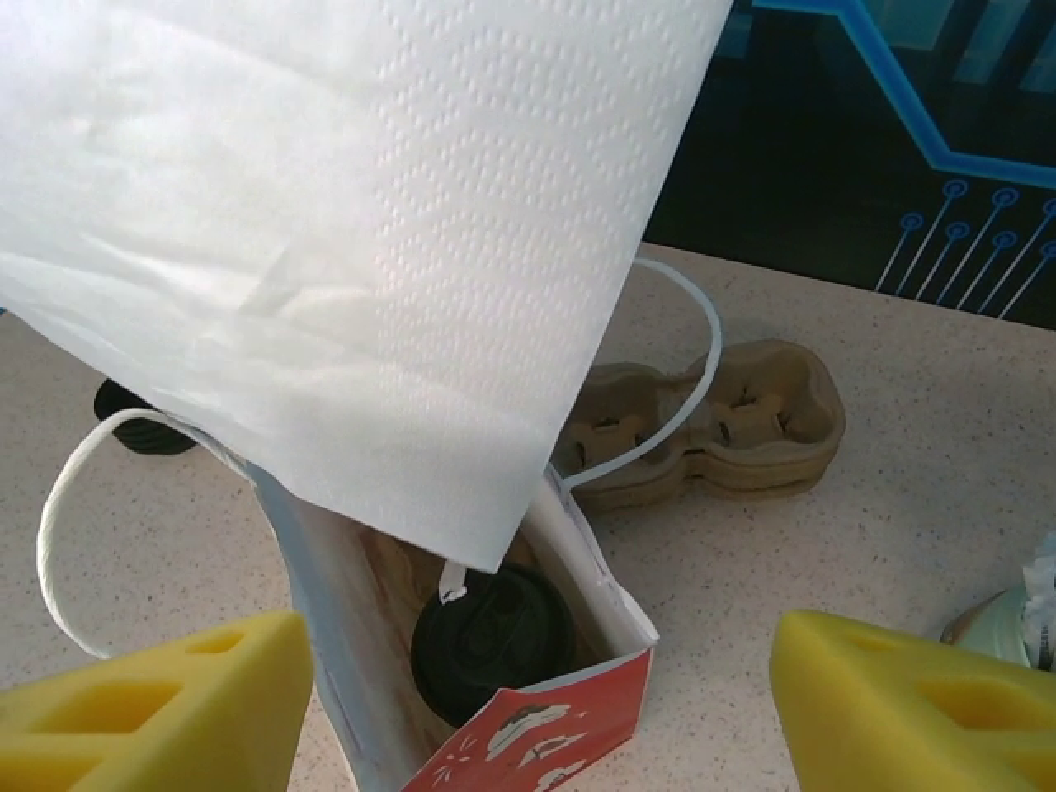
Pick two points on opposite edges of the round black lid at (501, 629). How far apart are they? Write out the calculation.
Real size: about 8.6 cm
Endpoints: (414, 674), (561, 600)
Size in the image = sqrt((561 - 414)^2 + (674 - 600)^2) = 165 px
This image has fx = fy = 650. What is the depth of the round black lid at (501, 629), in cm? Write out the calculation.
Distance from the camera = focal length * real size / size in the image = 650 * 8.6 / 165 = 33.9 cm
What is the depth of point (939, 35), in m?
0.450
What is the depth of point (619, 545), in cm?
51.0
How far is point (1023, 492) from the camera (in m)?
0.509
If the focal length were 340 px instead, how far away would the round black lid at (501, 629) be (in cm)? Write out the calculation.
Distance from the camera = focal length * real size / size in the image = 340 * 8.6 / 165 = 17.7 cm
